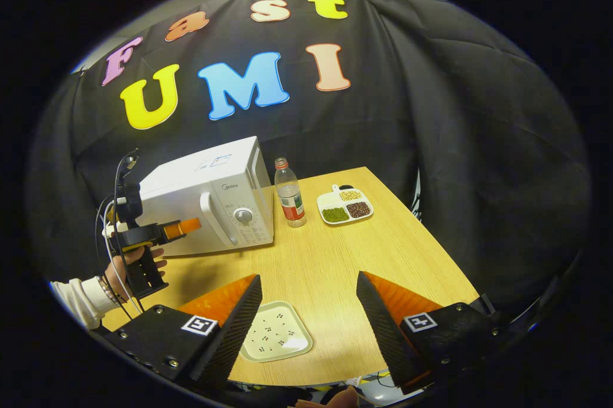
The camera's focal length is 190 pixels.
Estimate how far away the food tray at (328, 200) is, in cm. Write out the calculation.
True span: about 15.8 cm
Edge pixels: (318, 208), (367, 198)
Span in the image = sqrt((367 - 318)^2 + (208 - 198)^2) = 50 px
Distance = focal length * true span / span in the image = 190 * 15.8 / 50 = 60.0 cm
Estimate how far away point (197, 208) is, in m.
0.38
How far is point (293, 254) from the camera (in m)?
0.45
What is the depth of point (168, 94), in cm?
49.5
